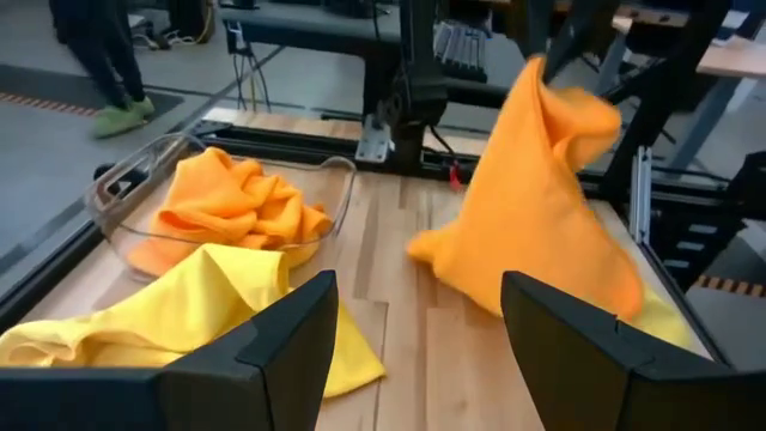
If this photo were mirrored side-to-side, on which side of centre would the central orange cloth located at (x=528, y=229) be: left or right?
left
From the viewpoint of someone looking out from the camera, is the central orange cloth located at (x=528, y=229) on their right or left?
right
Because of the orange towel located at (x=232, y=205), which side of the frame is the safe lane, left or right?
right
